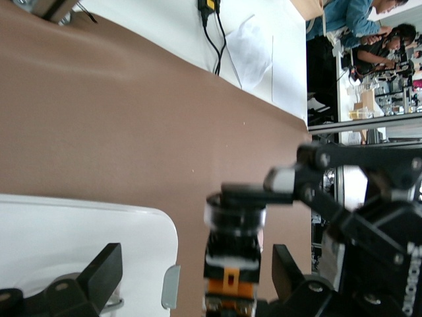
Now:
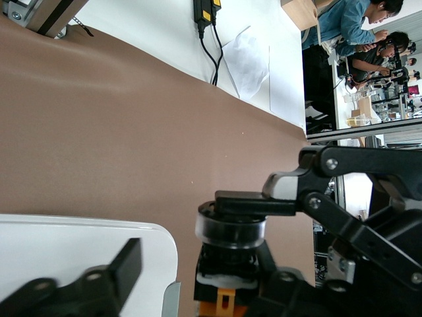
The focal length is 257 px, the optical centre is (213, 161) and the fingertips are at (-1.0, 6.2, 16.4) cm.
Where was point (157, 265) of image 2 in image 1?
[158, 249]
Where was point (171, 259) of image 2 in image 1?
[171, 244]
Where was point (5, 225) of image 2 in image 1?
[12, 204]
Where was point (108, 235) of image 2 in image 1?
[111, 218]
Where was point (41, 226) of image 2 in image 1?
[46, 207]
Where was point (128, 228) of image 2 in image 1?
[131, 213]
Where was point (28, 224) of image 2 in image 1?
[34, 205]
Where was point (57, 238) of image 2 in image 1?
[62, 219]
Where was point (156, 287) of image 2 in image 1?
[156, 270]
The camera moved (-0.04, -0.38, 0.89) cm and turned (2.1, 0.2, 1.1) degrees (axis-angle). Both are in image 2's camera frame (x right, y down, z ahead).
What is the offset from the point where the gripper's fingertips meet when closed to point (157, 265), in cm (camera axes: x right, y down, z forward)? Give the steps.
Match in image 1: (158, 249)
Lens distortion: small
Corrected for the turn = (158, 249) rotated by (-2.1, -0.2, -1.1) degrees = (158, 261)
Parallax in y = 261 - 265 = -4 px, too small to triangulate
Estimated depth: about 37.3 cm
Right of the camera: about -8.1 cm
Down from the camera: about 15.3 cm
Offset = (right, down, depth) - fingertips = (-8.1, 15.3, 37.3) - (-1.0, 6.2, 16.4) = (-7.1, 9.1, 20.9) cm
Would closing now pinch that exact spot? no
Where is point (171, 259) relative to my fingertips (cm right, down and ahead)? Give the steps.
Match in image 1: (171, 244)
Lens distortion: small
Corrected for the turn = (171, 244) rotated by (-2.1, -0.2, -1.1) degrees = (171, 255)
Parallax in y = 255 - 259 = -4 px, too small to triangulate
Estimated depth: about 39.3 cm
Right of the camera = (x - centre x) * depth / focal length = (171 - 213) * 39.3 / 257 = -6.4 cm
Down from the camera = (y - centre y) * depth / focal length = (259 - 161) * 39.3 / 257 = 15.0 cm
Offset = (right, down, depth) - fingertips = (-6.4, 15.0, 39.3) - (-1.0, 6.2, 16.4) = (-5.4, 8.8, 22.9) cm
Would closing now pinch that exact spot? no
